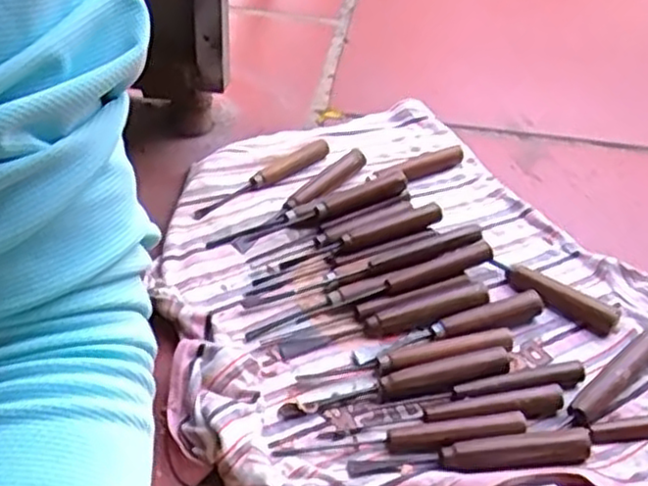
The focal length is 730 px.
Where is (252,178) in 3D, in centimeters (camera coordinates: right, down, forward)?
(-7.9, -7.1, 80.6)

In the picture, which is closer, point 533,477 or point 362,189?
point 533,477

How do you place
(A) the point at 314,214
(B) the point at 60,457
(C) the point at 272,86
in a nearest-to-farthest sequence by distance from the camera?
(B) the point at 60,457, (A) the point at 314,214, (C) the point at 272,86

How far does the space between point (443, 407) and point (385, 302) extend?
113 millimetres

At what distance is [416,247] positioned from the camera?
0.723 metres

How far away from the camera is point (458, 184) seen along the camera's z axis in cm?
83.8

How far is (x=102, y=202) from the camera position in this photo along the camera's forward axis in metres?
0.194

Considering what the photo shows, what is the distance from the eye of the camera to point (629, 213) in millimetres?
839

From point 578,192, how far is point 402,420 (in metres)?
0.419

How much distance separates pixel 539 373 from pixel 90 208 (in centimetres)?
49.7

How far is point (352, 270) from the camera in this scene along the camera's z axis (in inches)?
26.85

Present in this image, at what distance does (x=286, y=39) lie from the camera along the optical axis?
1.148 metres

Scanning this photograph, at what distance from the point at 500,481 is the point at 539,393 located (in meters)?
0.089

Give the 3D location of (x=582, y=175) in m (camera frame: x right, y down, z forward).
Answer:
(0.307, -0.081, 0.884)

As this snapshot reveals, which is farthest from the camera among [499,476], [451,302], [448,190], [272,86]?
[272,86]

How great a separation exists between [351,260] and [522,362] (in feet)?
0.573

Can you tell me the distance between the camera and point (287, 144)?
34.66 inches

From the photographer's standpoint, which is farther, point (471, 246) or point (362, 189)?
point (362, 189)

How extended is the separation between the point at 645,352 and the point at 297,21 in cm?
77.8

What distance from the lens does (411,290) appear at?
0.671 meters

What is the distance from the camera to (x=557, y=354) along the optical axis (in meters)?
0.654

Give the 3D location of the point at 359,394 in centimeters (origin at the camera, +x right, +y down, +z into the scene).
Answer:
(2.8, 12.0, 59.3)

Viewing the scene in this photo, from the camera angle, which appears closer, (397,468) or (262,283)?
(397,468)
